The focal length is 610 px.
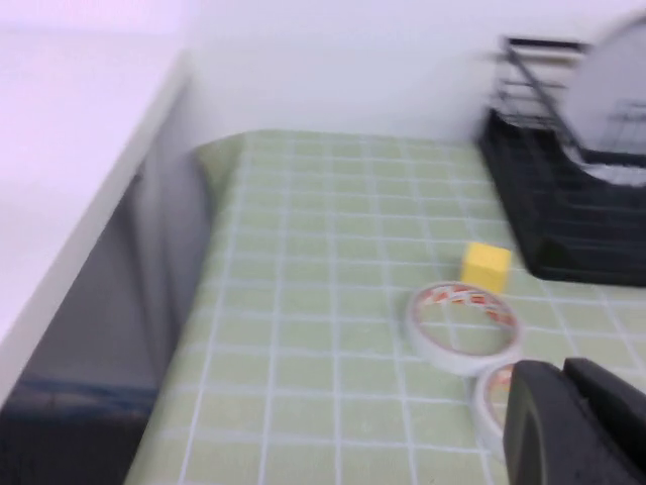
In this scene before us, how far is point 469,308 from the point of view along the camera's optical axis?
0.53m

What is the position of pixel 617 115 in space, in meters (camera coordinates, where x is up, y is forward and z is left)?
(0.149, 0.678, -0.328)

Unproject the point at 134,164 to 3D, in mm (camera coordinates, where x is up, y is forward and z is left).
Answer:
(86, 610, 185)

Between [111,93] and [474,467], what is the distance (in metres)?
0.54

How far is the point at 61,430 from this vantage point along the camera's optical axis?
4.064ft

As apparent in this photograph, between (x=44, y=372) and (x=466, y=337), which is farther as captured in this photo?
(x=44, y=372)

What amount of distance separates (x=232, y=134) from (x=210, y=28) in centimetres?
13.7

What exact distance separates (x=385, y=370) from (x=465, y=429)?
73 millimetres

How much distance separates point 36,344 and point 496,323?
0.35 metres

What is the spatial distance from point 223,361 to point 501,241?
314mm

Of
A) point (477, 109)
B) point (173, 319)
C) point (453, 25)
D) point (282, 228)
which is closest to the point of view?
point (282, 228)

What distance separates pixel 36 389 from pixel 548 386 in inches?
46.75

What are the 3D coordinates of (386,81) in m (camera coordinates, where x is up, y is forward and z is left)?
(0.214, 0.772, -0.083)

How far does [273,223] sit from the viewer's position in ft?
2.04

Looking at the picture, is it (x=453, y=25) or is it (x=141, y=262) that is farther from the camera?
(x=141, y=262)

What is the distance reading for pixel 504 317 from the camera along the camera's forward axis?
512 mm

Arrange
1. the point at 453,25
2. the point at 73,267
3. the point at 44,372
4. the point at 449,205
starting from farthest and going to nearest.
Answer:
the point at 44,372 → the point at 453,25 → the point at 449,205 → the point at 73,267

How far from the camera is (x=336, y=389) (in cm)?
44.7

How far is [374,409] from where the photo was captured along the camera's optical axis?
43.5cm

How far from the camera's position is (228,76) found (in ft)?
2.54

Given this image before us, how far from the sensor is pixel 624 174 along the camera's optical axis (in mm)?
691

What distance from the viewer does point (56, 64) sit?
0.73 m
